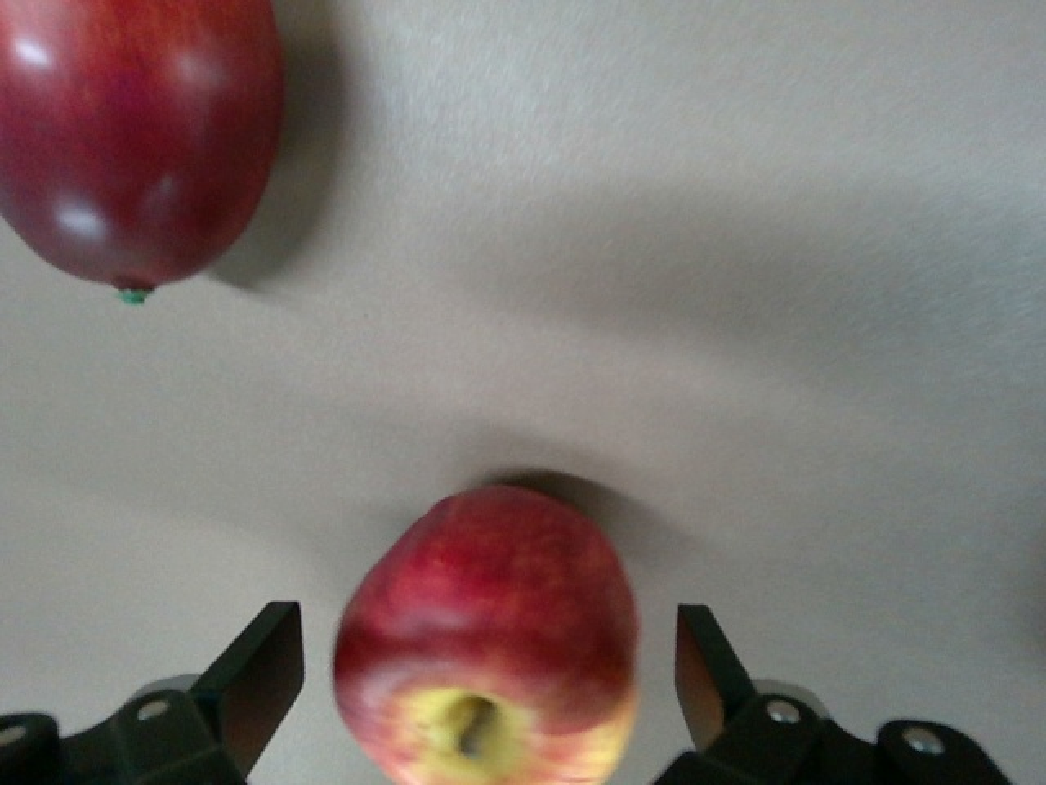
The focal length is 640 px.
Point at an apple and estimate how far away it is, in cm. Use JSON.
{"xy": [484, 653], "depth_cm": 12.3}
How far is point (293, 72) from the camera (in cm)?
15.5
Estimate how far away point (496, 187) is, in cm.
15.6
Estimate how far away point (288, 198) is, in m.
0.166
